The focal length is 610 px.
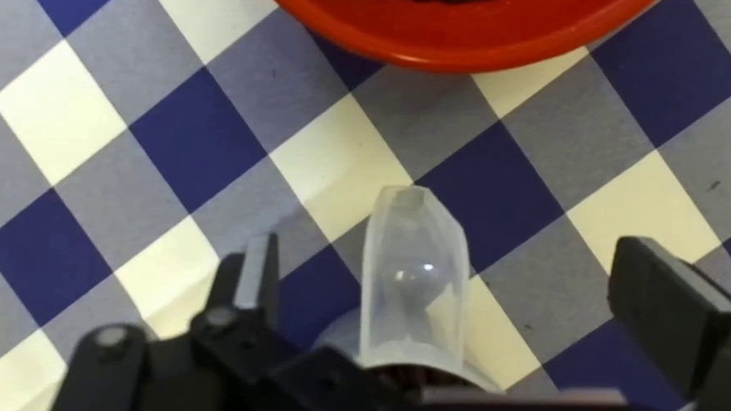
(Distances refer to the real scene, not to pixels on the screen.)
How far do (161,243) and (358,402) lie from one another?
0.574 ft

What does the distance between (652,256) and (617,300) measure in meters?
0.02

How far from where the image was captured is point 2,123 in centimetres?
24.0

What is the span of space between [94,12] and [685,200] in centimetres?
23.8

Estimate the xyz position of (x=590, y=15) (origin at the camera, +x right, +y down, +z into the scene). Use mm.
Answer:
(65, -55, 178)

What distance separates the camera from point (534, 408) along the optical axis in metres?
0.10

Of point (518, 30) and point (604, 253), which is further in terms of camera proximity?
point (604, 253)

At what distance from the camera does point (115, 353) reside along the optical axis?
0.334 feet

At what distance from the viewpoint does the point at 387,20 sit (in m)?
0.21

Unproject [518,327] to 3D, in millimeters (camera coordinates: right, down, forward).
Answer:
(59, 47, 241)

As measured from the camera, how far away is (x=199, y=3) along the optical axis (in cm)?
23.2

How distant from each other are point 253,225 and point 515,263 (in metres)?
0.10

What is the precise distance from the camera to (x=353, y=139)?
9.29 inches

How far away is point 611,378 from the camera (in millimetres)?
242

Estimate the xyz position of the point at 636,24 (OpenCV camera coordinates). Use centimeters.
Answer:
(9.9, -6.6, 22.8)

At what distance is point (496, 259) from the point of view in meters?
0.24

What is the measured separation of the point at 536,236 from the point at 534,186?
0.063 feet

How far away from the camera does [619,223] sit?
9.27 inches

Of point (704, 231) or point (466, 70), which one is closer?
point (466, 70)

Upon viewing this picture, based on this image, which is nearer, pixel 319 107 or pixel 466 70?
pixel 466 70

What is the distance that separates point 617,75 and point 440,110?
6.6 cm
